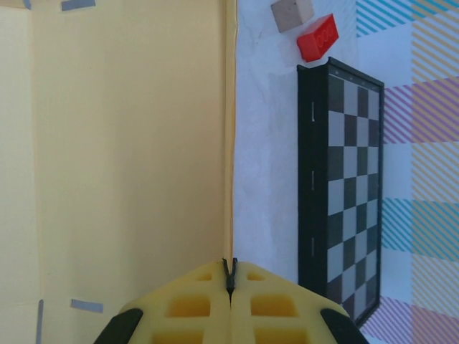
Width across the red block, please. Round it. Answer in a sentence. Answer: Measured across, the red block comes to 4 cm.
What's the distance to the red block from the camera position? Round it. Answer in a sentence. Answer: The estimated depth of the red block from the camera is 33 cm.
